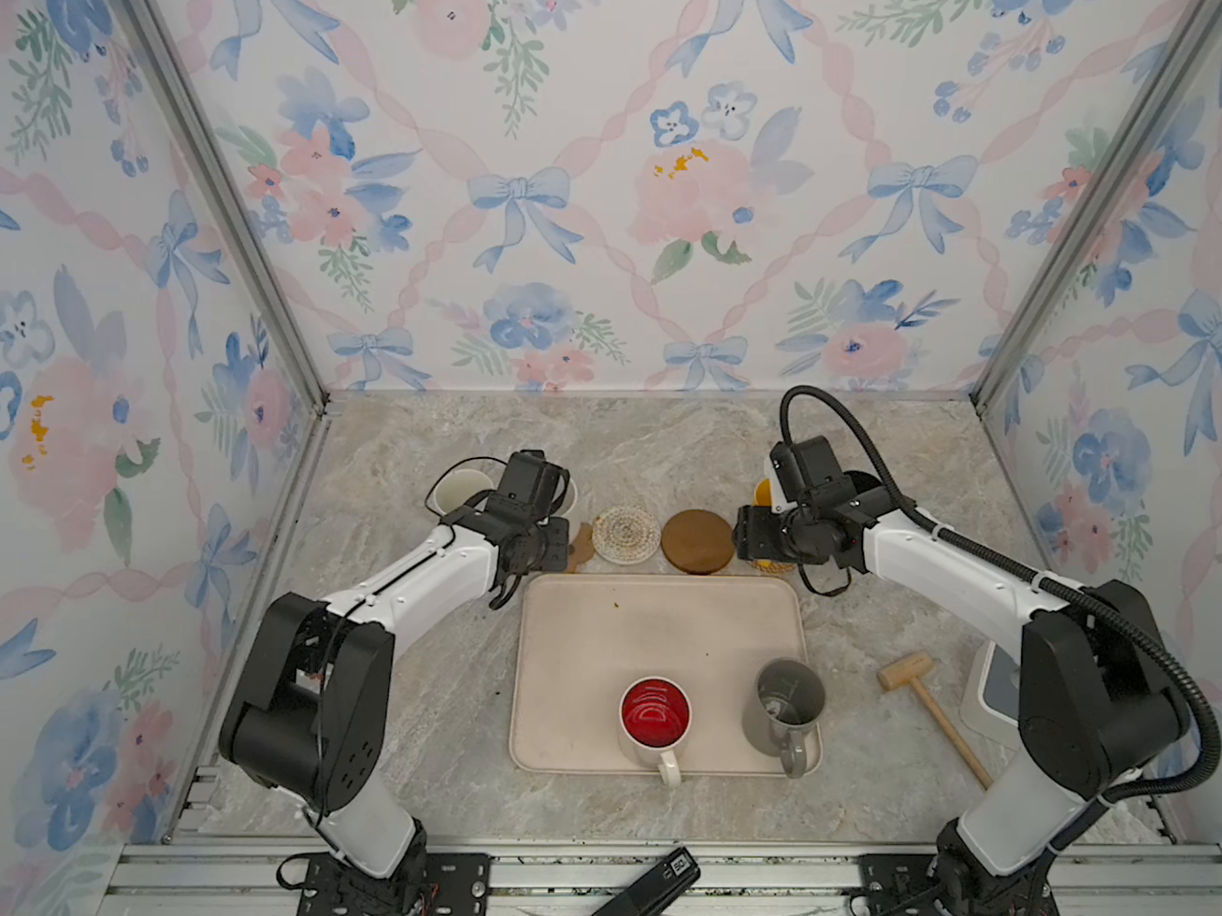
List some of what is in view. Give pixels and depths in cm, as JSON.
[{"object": "multicolour woven rope coaster", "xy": [624, 536], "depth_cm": 103.7}, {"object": "grey mug", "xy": [783, 698], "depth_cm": 87.4}, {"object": "wooden mallet", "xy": [910, 668], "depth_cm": 90.1}, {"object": "black handheld device", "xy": [672, 874], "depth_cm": 73.3}, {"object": "red interior white mug", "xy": [655, 711], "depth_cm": 86.3}, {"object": "beige serving tray", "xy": [713, 635], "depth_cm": 95.9}]
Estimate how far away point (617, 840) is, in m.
0.80
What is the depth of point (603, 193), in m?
0.98
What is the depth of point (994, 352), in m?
1.19
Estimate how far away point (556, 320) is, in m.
1.15
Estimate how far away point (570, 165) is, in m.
0.95
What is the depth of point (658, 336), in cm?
117.3
